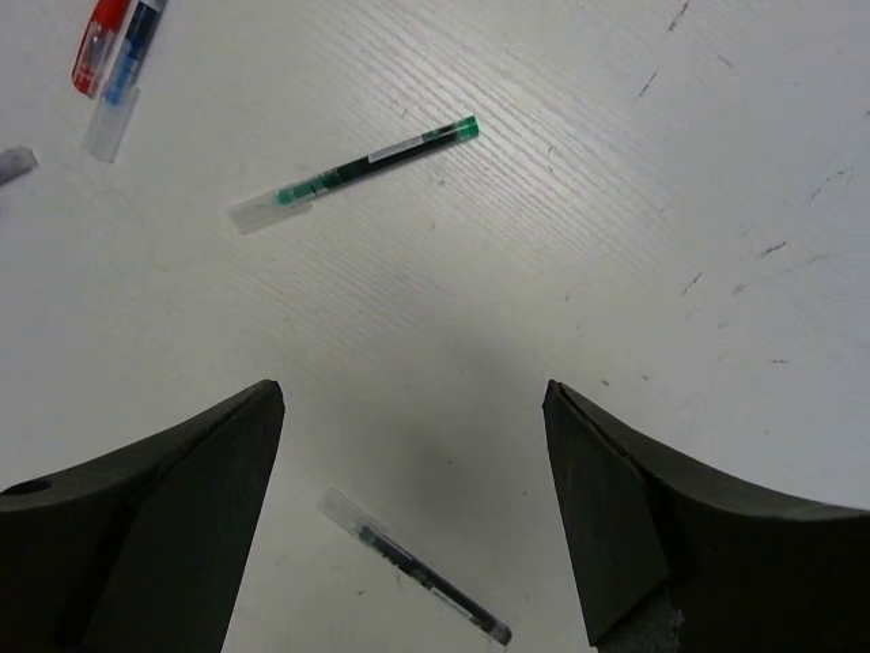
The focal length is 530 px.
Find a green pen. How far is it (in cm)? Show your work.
Position in the image: (254, 214)
Edges: (234, 222), (476, 125)
Span in the image = √((476 - 234)² + (222 - 125)²) = 261 px
Actual span ≈ 14.1 cm
Depth = focal length × actual span / span in the image = 530 × 14.1 / 261 = 28.6 cm
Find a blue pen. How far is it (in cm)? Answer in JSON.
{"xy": [118, 98], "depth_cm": 28.5}
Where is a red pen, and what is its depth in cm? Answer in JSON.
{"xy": [103, 26], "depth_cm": 27.9}
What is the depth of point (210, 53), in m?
0.282
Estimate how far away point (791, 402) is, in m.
0.288
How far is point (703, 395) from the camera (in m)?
0.291
